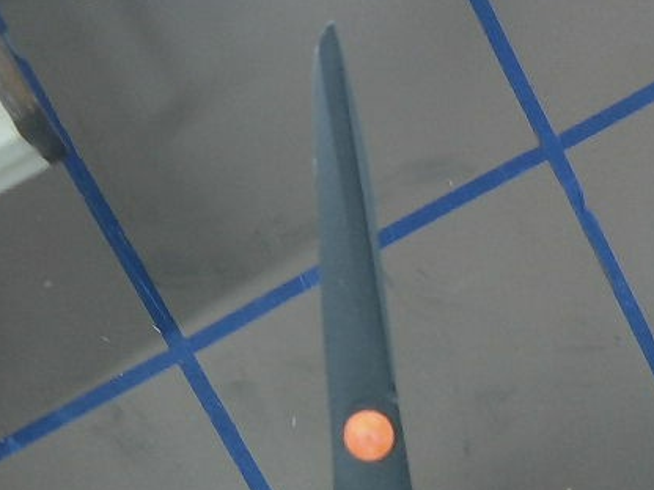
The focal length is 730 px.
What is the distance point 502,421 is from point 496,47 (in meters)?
0.214

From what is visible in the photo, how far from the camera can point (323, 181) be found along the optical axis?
0.566 ft

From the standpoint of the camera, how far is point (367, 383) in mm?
153

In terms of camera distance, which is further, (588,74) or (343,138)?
(588,74)

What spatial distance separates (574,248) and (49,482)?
32.5cm

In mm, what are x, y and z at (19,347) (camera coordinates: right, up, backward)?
(-166, -55, -388)

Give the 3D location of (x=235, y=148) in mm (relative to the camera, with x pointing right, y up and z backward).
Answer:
(-50, 53, -403)

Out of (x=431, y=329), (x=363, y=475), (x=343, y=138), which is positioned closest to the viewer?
(x=363, y=475)

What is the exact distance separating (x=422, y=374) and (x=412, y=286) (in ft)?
0.168

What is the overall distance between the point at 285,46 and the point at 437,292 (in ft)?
0.528

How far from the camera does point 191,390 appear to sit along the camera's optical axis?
40.0 cm

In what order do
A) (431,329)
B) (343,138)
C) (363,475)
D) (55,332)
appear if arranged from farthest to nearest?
(431,329)
(55,332)
(343,138)
(363,475)

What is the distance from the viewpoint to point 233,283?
40.3 cm

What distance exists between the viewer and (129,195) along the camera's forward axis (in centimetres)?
39.6

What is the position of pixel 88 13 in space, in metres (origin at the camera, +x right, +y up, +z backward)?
(-0.126, 0.123, -0.394)

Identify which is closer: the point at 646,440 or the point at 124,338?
the point at 124,338

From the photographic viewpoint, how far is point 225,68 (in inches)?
15.86

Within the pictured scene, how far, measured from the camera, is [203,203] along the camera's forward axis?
0.401 metres

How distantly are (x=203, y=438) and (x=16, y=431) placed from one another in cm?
10.1

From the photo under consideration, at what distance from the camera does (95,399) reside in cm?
39.3

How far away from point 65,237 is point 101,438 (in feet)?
0.367

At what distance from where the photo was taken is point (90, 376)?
393 mm

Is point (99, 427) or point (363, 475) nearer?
point (363, 475)
